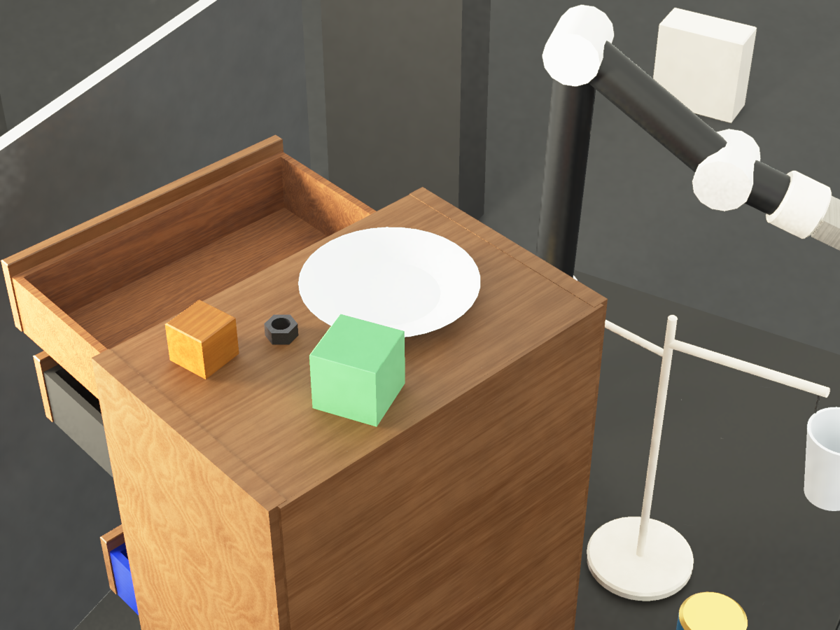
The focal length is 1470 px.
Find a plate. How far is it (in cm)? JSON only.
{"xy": [390, 279], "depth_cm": 136.2}
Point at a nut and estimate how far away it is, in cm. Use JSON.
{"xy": [281, 330], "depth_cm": 128.9}
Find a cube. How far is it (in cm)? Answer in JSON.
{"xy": [358, 369], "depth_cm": 118.1}
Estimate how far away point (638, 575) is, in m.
1.78
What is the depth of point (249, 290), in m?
1.35
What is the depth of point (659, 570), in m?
1.79
